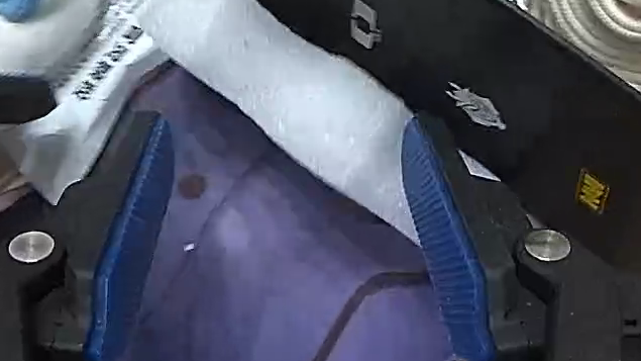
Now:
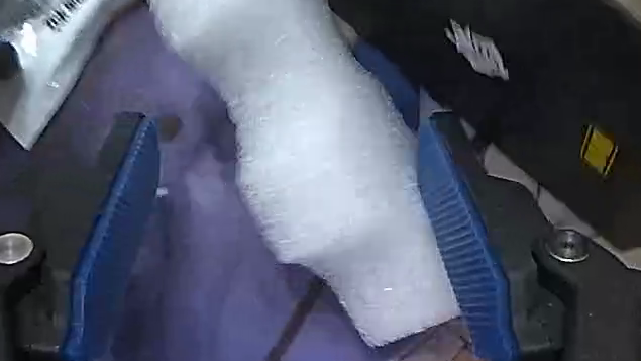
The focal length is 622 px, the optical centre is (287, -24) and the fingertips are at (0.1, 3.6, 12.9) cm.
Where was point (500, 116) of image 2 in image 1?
[500, 160]
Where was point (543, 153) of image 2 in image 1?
[542, 194]
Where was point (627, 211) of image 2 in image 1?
[621, 245]
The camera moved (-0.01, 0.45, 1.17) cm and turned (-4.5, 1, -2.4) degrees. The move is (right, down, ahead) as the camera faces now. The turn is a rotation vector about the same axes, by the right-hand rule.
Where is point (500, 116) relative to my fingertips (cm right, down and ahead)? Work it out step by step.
In image 1: (500, 160)
Lens distortion: too large to triangulate
Depth by eye ≈ 13.0 cm
Right of the camera ≈ 4.7 cm
Down from the camera ≈ 3.1 cm
From the fingertips = (right, down, depth) - fingertips = (4.7, 3.1, 13.0) - (0.1, 3.6, 12.9) = (4.6, -0.5, 0.1) cm
Between the fingers? maybe
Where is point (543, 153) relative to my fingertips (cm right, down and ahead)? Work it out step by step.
In image 1: (542, 194)
Lens distortion: too large to triangulate
Depth by eye ≈ 12.6 cm
Right of the camera ≈ 5.7 cm
Down from the camera ≈ 3.9 cm
From the fingertips = (right, down, depth) - fingertips = (5.7, 3.9, 12.6) - (0.1, 3.6, 12.9) = (5.6, 0.3, -0.3) cm
Between the fingers? no
